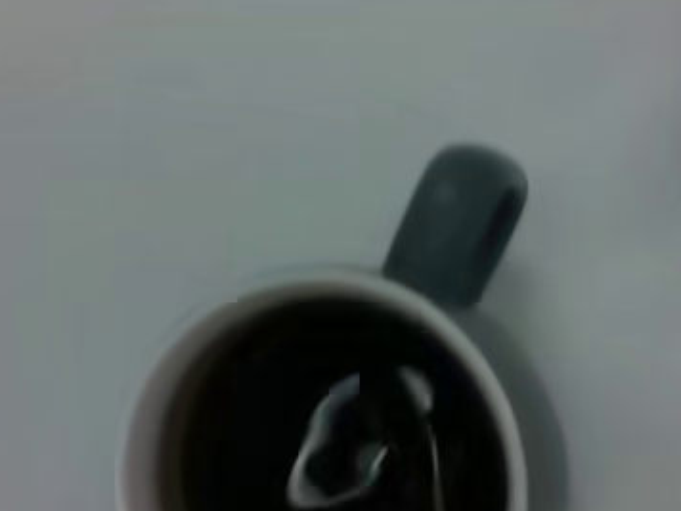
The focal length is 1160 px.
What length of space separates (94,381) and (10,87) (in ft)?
0.302

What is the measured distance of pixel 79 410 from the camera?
32.1 cm

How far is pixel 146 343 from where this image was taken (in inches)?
12.62

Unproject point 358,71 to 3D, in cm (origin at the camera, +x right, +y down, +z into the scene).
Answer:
(0.5, -5.0, 32.1)

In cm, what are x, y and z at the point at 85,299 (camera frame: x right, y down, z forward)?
(-7.2, 1.2, 32.6)

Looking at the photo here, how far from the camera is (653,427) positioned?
0.293 meters

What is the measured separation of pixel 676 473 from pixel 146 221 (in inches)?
6.00

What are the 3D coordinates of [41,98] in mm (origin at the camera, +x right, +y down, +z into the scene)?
(-88, -46, 337)

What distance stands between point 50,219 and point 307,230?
7.6cm

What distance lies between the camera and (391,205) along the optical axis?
314mm

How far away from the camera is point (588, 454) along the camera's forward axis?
0.295 meters

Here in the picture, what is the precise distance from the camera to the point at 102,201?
1.080 ft

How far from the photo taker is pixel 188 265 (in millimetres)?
322

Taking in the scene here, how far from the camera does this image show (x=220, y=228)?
0.321m

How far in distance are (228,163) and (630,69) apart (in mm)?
107

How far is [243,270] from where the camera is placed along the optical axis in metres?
0.319

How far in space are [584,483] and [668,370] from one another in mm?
34

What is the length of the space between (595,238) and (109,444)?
0.141 meters
